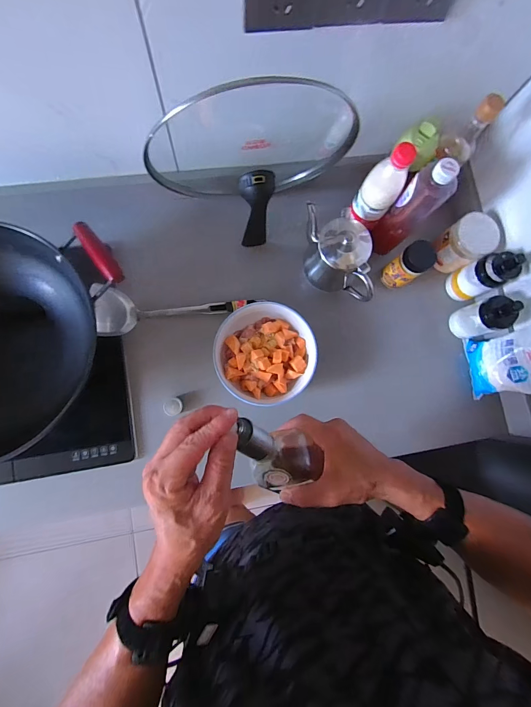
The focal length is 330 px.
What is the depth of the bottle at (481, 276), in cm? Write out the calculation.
Endpoints: (446, 293), (526, 256)
Real size: about 16.8 cm
Size in pixels = sqrt((526 - 446)^2 + (293 - 256)^2) = 88 px
Depth = focal length * real size / size in pixels = 330 * 16.8 / 88 = 63.0 cm
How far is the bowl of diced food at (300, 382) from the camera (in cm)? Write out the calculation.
Endpoints: (264, 300), (264, 407)
Real size: about 20.0 cm
Size in pixels = 407 - 300 = 107 px
Depth = focal length * real size / size in pixels = 330 * 20.0 / 107 = 61.7 cm
